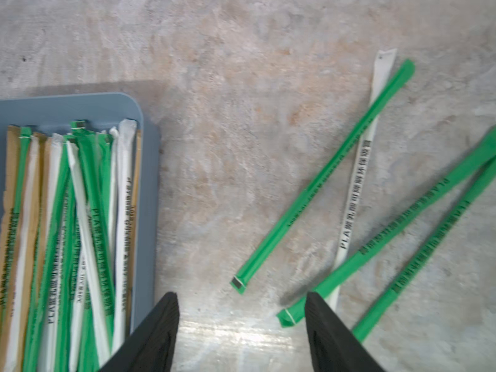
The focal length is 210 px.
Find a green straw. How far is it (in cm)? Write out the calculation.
Location: (241, 279)
Edges: (235, 288), (411, 62)
Size in pixels = √((411 - 235)² + (288 - 62)²) = 286 px
Real size ≈ 24.2 cm
Distance = focal length × real size / size in pixels = 210 × 24.2 / 286 = 17.8 cm
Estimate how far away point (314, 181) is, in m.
0.18
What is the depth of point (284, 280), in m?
0.19
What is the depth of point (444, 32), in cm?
19.2
